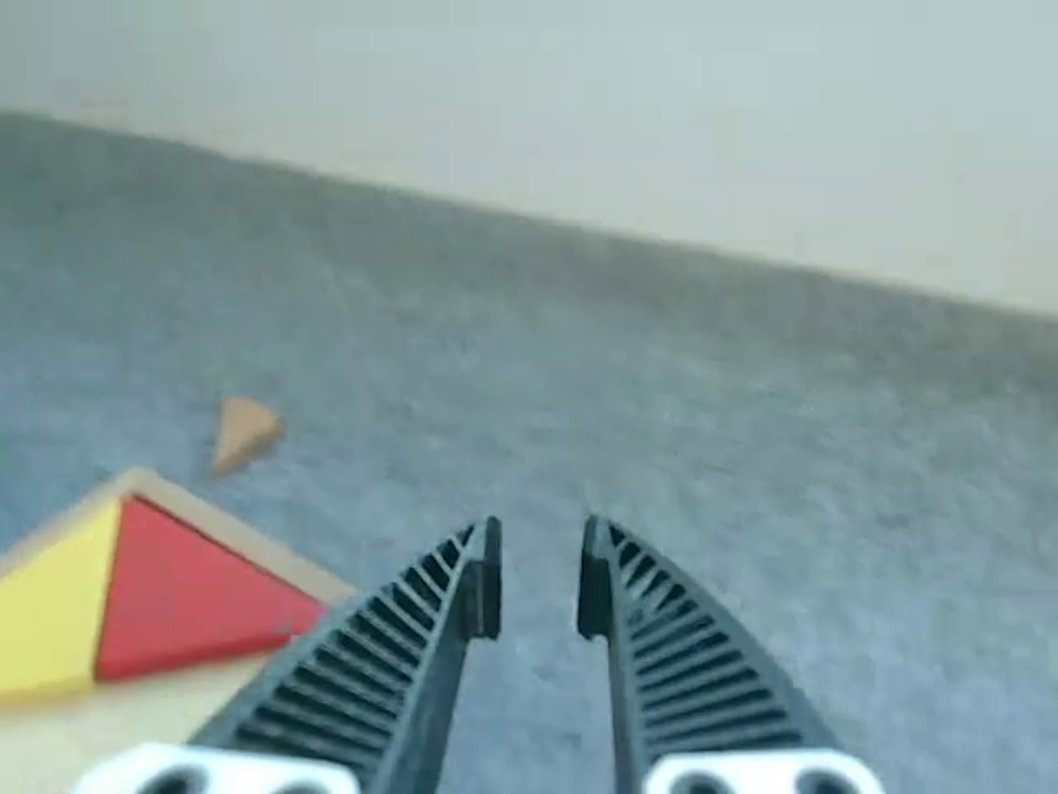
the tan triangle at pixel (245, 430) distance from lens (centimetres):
29
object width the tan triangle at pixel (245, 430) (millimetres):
21
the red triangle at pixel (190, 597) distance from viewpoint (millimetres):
224
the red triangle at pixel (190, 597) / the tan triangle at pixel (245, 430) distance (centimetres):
8
